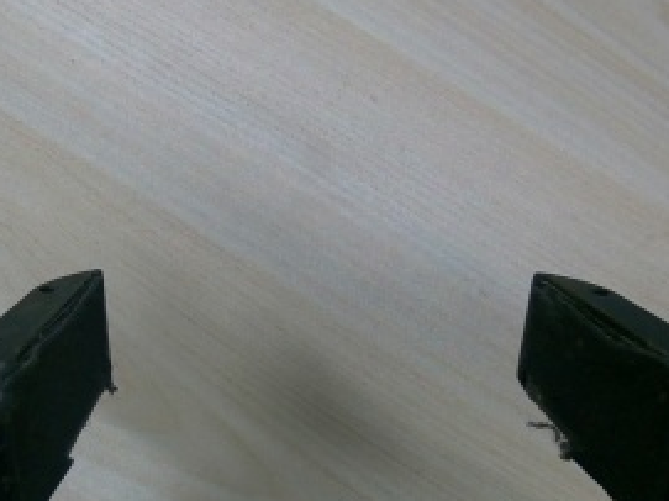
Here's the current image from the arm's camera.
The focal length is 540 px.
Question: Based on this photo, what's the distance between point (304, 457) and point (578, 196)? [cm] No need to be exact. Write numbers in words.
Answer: Eleven centimetres

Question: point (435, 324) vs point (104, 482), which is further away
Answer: Point (435, 324)

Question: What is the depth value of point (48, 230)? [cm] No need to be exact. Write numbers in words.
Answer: Fourteen centimetres

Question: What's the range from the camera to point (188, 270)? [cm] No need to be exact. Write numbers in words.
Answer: Fourteen centimetres

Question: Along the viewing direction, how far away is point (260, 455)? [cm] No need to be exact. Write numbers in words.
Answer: Fourteen centimetres

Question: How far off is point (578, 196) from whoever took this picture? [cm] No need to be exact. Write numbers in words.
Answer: Seventeen centimetres

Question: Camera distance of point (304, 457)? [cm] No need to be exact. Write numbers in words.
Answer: Fourteen centimetres

